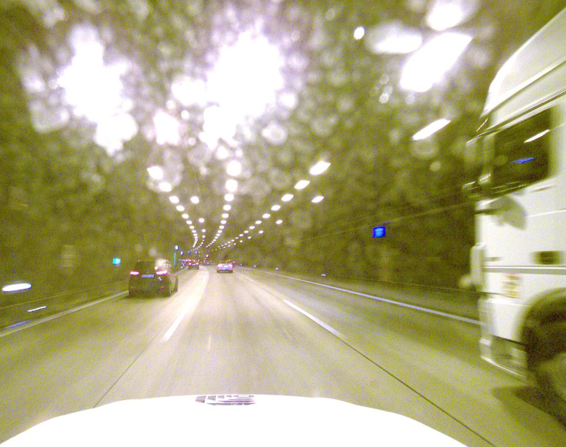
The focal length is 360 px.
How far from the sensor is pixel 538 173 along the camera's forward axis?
3644mm

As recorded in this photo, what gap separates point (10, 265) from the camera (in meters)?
9.60

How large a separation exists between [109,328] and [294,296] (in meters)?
8.38

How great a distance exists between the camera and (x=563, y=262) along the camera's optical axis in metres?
3.68

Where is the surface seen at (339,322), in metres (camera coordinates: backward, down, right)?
(-8.73, 2.33, 1.26)

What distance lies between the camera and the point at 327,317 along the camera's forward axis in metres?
9.48

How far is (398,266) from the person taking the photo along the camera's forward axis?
2126cm

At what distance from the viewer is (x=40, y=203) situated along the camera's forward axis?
11478mm

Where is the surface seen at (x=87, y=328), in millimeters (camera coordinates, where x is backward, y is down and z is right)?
(-7476, 2357, -4478)

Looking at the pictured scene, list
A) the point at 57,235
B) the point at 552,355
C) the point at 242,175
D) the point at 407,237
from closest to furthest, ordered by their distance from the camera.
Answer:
the point at 552,355 < the point at 57,235 < the point at 242,175 < the point at 407,237

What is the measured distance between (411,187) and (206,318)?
12953 millimetres

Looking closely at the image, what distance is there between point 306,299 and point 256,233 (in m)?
34.2

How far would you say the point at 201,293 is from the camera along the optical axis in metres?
15.9

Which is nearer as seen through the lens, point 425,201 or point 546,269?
point 546,269

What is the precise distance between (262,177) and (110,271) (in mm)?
10650

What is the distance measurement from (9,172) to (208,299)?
7816mm

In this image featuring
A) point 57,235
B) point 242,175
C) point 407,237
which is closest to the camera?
point 57,235

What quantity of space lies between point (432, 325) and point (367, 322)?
4.34ft

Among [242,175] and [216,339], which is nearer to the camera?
[216,339]

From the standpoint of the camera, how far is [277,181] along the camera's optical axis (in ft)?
55.5

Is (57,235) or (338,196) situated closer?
(57,235)

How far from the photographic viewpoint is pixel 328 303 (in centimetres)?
1259

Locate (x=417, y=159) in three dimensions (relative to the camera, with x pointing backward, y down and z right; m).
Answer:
(-13.78, -2.09, 4.44)
